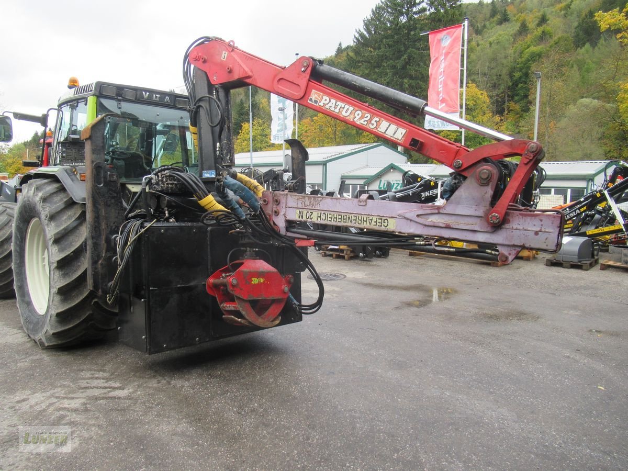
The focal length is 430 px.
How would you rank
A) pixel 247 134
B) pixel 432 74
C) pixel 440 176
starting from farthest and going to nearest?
pixel 247 134 → pixel 440 176 → pixel 432 74

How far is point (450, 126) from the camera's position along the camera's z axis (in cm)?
1245

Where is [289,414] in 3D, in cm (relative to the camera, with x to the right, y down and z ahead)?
(-18, 133, 320)

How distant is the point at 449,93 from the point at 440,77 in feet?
1.91

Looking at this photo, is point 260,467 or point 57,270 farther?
point 57,270

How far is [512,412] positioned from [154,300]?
297cm

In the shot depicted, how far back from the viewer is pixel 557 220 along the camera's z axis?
2.60 meters

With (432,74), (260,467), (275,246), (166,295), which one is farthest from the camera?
(432,74)

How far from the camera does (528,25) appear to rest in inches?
2544

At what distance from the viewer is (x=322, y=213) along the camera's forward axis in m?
3.45

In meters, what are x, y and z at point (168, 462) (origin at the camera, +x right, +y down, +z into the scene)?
(-0.88, 1.38, 2.62)

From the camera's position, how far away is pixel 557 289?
7.86 metres

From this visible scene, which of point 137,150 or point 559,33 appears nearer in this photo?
point 137,150

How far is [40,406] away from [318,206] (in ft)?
8.50

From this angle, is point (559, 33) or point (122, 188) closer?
point (122, 188)

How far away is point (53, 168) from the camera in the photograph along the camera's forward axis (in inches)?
174

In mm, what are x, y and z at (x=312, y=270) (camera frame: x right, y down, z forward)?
(-13, 354, 4391)

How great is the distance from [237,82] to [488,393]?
3.54 meters

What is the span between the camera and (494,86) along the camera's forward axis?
51094 millimetres

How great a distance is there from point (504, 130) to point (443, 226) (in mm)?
42316

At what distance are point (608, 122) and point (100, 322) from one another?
117 ft

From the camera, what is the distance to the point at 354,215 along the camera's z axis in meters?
3.29

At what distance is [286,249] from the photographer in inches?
171
